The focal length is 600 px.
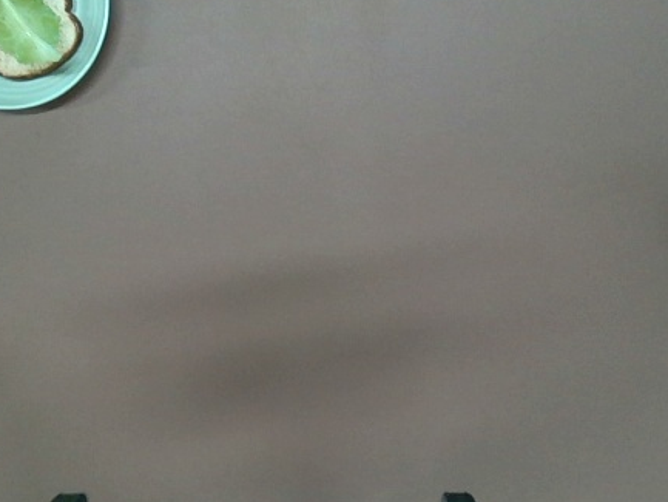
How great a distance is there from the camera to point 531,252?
24.82 inches

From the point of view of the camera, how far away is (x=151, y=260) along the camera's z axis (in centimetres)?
60.2

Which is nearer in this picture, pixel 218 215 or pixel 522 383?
pixel 218 215

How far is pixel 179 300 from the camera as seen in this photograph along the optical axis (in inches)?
24.11

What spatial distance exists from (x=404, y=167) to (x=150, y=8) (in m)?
0.283

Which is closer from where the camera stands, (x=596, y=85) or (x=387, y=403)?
(x=596, y=85)

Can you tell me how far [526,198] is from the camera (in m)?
0.619

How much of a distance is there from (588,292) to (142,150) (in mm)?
482

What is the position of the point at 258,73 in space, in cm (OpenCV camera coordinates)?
(-7.2, -16.9, 57.4)

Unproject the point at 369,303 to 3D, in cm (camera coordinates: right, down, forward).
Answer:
(3.7, 5.5, 62.8)

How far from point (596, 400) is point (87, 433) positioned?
0.565m

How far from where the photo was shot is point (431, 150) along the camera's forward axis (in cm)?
60.1

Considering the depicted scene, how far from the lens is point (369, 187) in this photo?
1.982 feet

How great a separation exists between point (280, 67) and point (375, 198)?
0.157m

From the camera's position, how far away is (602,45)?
59.4cm

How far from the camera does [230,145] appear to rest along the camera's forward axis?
586mm

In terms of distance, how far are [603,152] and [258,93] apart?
34.9 centimetres

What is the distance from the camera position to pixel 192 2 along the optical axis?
1.828ft

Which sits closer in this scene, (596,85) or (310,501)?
(596,85)

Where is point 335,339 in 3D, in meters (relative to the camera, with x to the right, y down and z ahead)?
(0.001, 0.094, 0.633)

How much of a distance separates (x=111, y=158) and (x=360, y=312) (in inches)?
11.59
